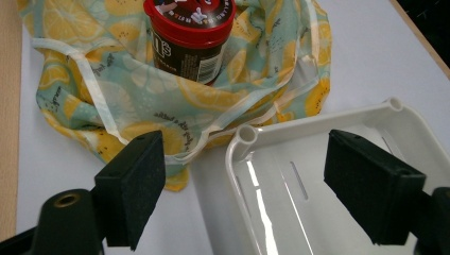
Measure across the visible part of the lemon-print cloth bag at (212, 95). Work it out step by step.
Real size ≈ 23.1 cm
Endpoints: (36, 95), (326, 95)
Apparent size = 326 - 36 = 290 px
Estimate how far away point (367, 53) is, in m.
0.31
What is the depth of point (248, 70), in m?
0.24
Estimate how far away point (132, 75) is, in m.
0.15
